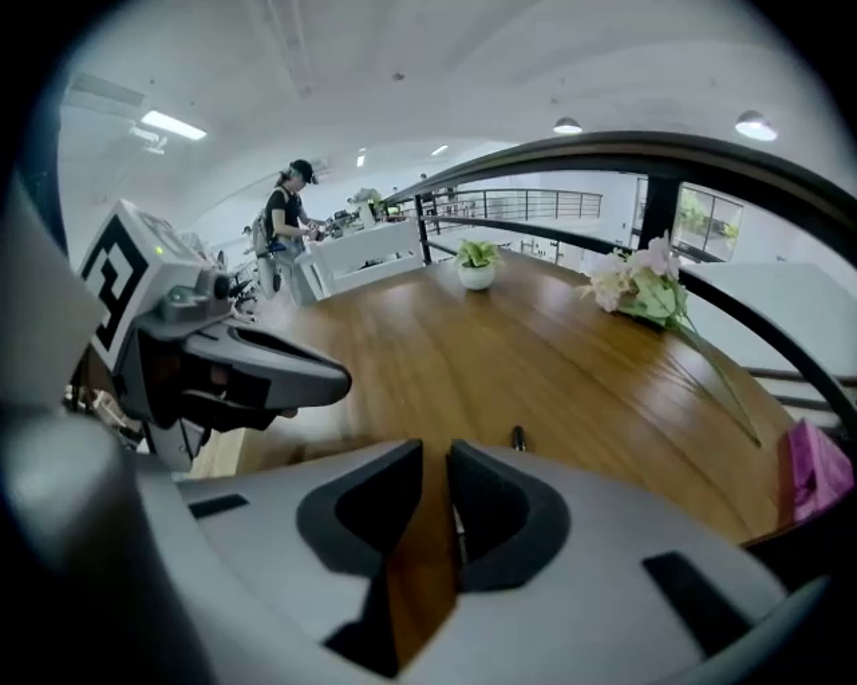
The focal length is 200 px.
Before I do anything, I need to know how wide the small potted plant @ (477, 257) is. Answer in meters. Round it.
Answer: 0.06
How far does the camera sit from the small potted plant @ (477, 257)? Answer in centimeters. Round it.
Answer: 31
